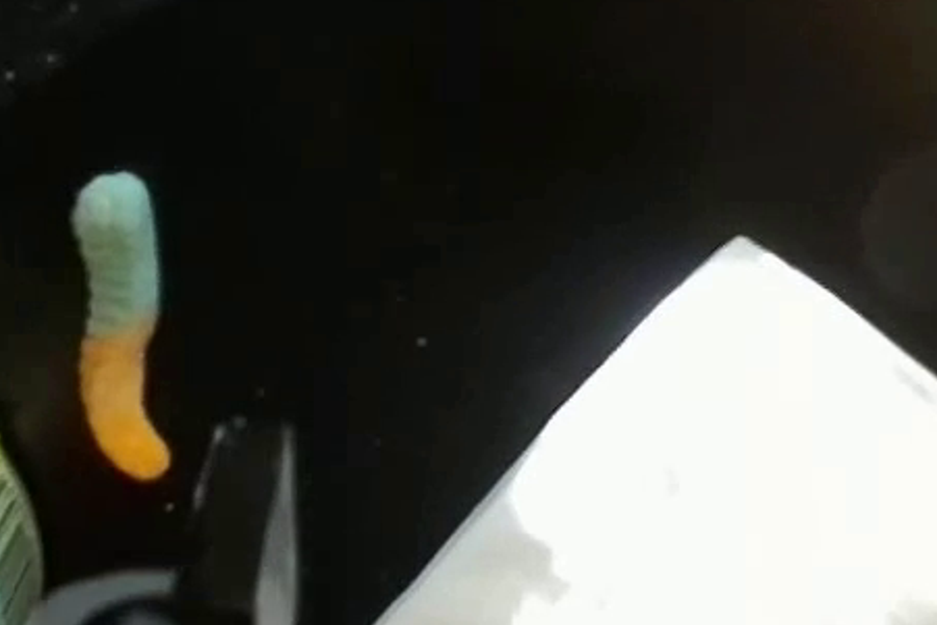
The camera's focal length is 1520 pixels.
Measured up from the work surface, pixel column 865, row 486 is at 0.000 m.
